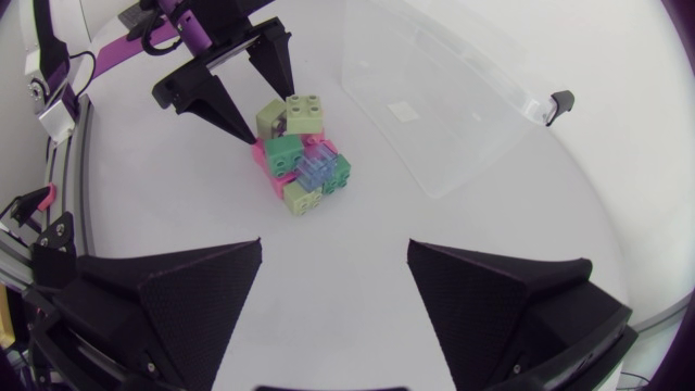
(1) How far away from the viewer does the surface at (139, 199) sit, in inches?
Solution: 8.6 inches.
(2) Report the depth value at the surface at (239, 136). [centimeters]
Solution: 21.0 centimeters.
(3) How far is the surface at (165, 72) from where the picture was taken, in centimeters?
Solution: 34.6 centimeters.
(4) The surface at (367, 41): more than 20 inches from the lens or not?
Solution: No.
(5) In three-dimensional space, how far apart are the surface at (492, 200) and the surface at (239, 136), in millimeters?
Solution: 322 millimeters.
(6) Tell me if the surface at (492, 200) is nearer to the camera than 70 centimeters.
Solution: Yes.
